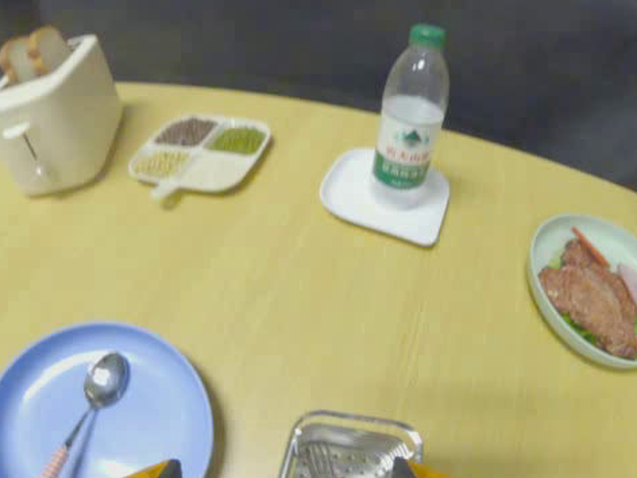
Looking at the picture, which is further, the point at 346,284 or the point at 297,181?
the point at 297,181

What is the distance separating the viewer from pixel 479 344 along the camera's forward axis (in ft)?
1.217

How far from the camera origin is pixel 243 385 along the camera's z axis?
347 mm

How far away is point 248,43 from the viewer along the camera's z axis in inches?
26.41

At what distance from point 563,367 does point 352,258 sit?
241mm

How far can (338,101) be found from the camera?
0.704m

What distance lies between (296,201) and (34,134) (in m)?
0.328

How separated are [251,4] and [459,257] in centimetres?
54.0

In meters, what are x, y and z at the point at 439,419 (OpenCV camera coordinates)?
(0.101, 0.166, 0.324)

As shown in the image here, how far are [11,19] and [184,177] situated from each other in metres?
0.732

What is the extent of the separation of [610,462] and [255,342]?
1.161 ft

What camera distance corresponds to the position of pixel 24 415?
299 millimetres

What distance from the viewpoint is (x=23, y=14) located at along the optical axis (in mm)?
689

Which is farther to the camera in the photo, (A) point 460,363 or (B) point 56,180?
(B) point 56,180

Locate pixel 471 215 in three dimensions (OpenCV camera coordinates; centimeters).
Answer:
(17.4, -3.4, 48.3)

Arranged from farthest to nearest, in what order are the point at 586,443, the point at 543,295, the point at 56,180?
the point at 56,180
the point at 543,295
the point at 586,443

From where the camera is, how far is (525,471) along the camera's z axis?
0.286 metres

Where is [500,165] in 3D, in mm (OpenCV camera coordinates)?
(243, -119, 554)

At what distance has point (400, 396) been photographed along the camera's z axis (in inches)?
13.36

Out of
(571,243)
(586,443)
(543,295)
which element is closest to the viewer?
(586,443)

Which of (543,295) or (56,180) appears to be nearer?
(543,295)

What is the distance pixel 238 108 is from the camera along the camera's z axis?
0.646 meters

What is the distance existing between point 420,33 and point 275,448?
1.351 feet
